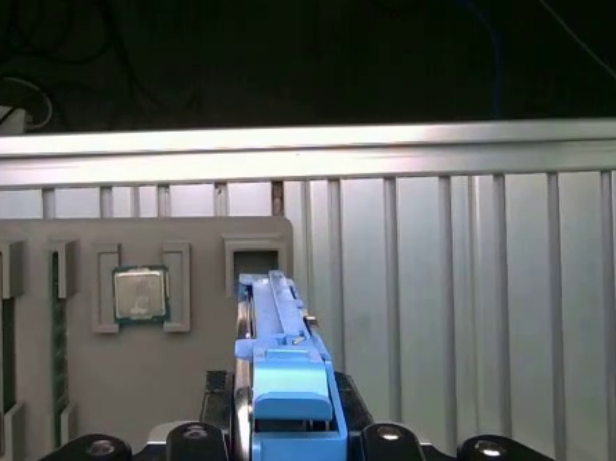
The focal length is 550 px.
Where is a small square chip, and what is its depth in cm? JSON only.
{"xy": [140, 296], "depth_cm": 35.9}
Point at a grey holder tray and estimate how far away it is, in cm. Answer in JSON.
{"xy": [151, 396], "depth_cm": 36.9}
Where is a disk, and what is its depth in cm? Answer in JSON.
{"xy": [280, 382], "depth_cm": 12.5}
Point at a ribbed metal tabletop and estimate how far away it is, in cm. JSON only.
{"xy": [525, 313], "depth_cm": 38.9}
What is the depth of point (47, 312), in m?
0.348
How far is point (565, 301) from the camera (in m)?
0.391
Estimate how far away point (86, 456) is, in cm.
10.2
